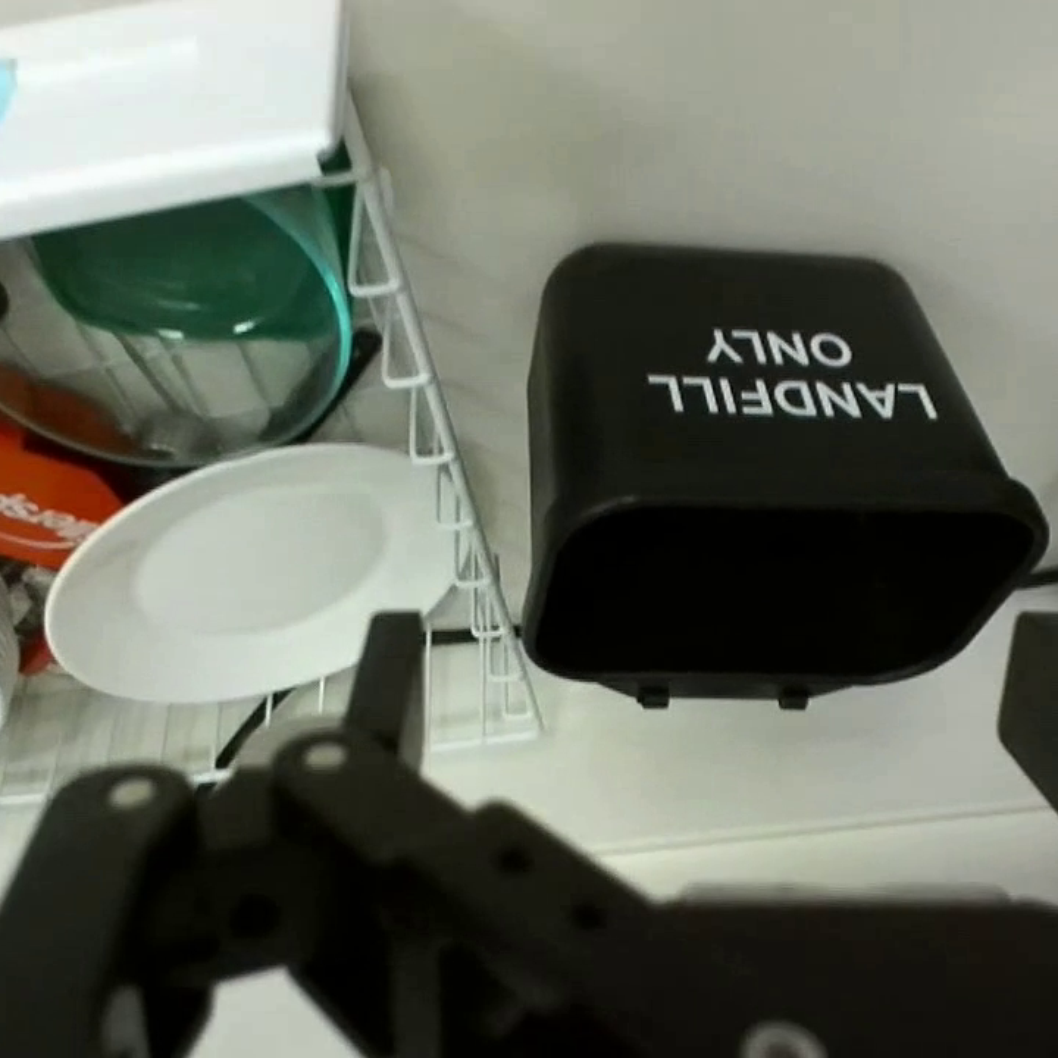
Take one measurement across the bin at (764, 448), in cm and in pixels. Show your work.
Actual span: about 19.9 cm
Edges: (782, 705), (791, 254)
Apparent span = sqrt((791 - 782)^2 + (705 - 254)^2) = 451 px
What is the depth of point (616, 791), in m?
0.663
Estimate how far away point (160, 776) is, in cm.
11.1
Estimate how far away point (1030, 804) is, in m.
0.633
